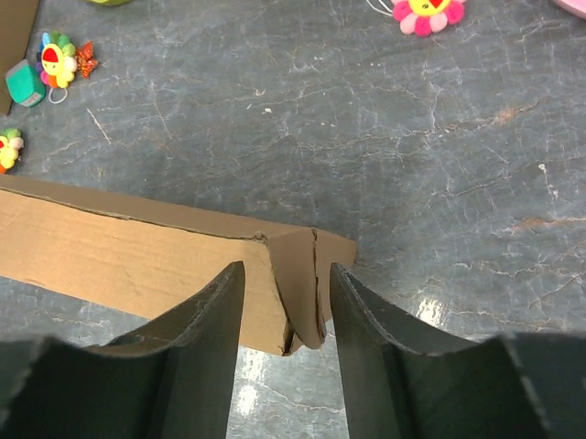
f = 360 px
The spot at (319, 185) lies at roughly 361 mm from the camera.
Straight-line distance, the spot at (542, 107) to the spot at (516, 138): 34 mm.
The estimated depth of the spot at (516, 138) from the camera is 314 mm.
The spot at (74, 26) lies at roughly 488 mm from the camera.
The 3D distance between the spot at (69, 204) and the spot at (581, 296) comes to 380 mm.
